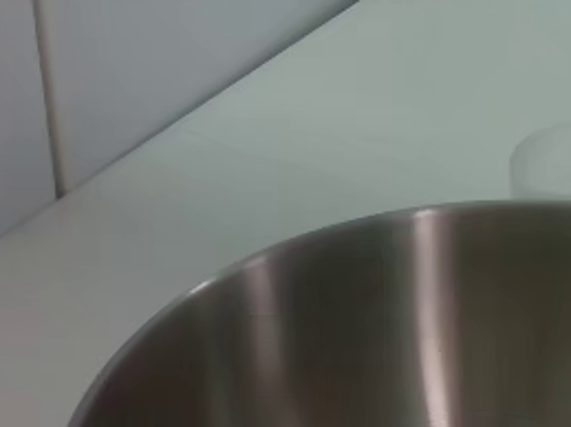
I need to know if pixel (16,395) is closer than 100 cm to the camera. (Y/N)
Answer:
Y
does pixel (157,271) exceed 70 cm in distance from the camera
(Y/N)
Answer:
N
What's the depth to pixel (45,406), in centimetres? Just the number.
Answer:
46.5
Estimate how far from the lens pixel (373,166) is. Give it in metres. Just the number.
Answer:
0.603
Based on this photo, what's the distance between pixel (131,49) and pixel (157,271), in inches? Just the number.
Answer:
4.9
